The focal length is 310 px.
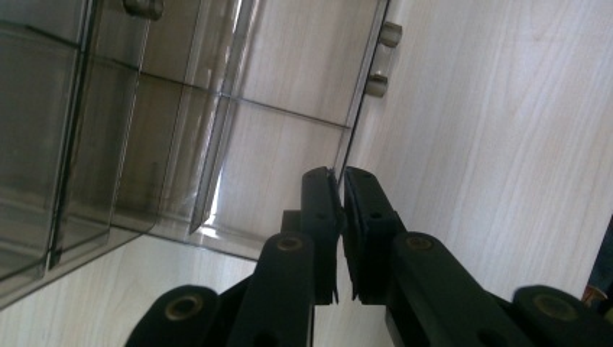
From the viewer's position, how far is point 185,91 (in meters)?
0.169

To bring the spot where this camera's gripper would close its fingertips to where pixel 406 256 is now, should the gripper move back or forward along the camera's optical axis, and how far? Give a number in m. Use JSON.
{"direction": "back", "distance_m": 0.047}

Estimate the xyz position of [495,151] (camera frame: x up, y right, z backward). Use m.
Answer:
(0.013, 0.106, -0.175)

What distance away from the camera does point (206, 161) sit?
6.84 inches

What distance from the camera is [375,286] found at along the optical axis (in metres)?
0.080

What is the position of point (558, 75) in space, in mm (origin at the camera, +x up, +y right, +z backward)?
(54, 138, -171)

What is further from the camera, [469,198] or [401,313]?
[469,198]

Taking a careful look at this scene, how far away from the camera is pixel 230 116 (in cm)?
17.1

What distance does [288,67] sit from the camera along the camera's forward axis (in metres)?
0.168

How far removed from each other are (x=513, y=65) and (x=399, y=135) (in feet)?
0.237

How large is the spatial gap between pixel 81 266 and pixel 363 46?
0.203 m

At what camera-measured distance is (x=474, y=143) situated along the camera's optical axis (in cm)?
17.4

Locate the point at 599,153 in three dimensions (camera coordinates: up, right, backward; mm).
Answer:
(11, 165, -176)

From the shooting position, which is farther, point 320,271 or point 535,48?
point 535,48

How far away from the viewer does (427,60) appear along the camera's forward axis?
16.9 centimetres

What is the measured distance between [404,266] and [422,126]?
12.4cm

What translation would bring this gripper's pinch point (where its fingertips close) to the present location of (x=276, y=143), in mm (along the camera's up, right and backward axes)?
(24, -26, -59)

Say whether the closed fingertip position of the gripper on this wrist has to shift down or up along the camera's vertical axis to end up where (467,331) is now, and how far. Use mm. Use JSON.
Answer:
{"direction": "down", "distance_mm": 17}

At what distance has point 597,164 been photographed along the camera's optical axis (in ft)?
0.580

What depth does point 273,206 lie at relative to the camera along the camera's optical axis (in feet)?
0.580

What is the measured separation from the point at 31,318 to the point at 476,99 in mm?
287

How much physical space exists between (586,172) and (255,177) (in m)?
0.188

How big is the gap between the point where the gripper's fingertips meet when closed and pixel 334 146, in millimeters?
64

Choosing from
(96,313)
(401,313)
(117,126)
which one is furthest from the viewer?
(96,313)

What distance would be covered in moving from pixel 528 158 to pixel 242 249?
17.0 cm

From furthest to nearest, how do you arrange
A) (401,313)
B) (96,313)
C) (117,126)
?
(96,313) > (117,126) > (401,313)

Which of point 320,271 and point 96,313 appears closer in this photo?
point 320,271
